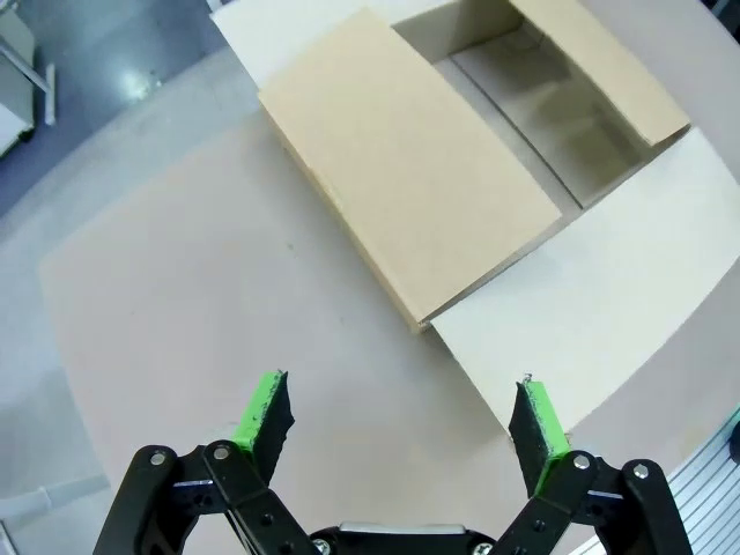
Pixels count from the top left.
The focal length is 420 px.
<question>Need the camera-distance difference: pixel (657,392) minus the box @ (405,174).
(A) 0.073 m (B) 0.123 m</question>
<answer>A</answer>
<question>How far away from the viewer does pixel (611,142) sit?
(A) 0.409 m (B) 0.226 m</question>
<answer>A</answer>
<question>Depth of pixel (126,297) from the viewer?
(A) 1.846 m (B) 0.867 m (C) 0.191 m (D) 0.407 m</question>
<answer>D</answer>
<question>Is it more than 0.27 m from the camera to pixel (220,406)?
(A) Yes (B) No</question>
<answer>A</answer>
